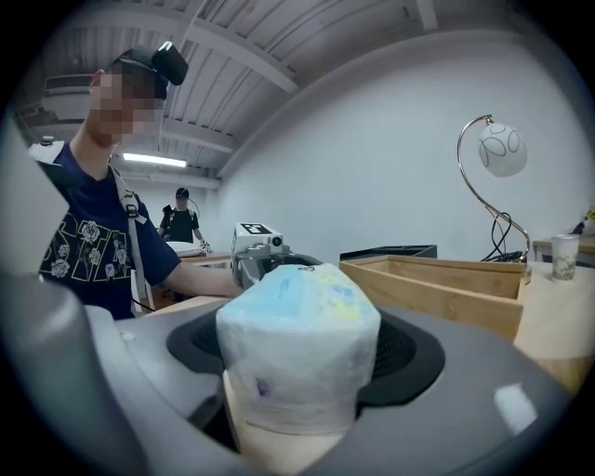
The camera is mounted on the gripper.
Out of point (403, 210) and point (203, 186), which is closer in?
[1] point (403, 210) [2] point (203, 186)
1
What is the Euclidean distance between point (374, 264) and point (403, 210)?
[1] 42 centimetres [2] 79 centimetres
2
I want the one farther from the camera, point (417, 166) or point (246, 138).
[1] point (417, 166) [2] point (246, 138)
2
Between point (203, 186) and point (324, 146), how far is it?
[1] 135 centimetres [2] 273 centimetres
2
Less than 200 centimetres from the camera: is that where point (324, 146) is?
[1] Yes [2] No
1
